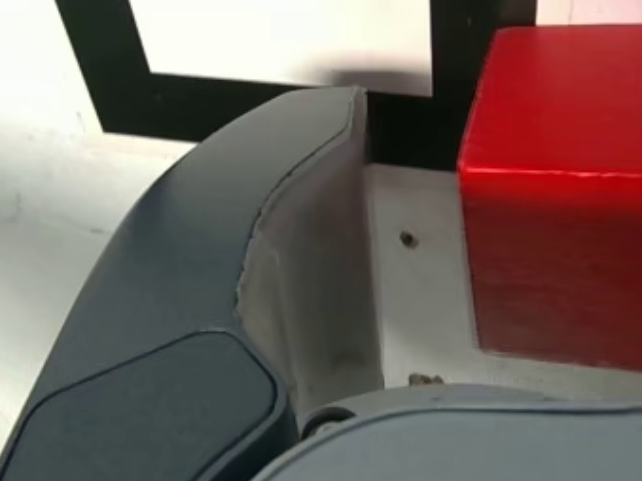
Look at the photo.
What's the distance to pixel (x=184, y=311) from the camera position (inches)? 3.1 inches
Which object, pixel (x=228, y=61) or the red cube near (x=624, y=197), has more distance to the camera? Pixel (x=228, y=61)
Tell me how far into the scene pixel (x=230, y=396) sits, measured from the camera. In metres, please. 0.071 metres
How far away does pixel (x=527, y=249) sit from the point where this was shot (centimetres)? 10.2 centimetres
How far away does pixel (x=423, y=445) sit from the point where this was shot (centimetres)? 6.1 centimetres
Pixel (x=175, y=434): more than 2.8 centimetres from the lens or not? Yes
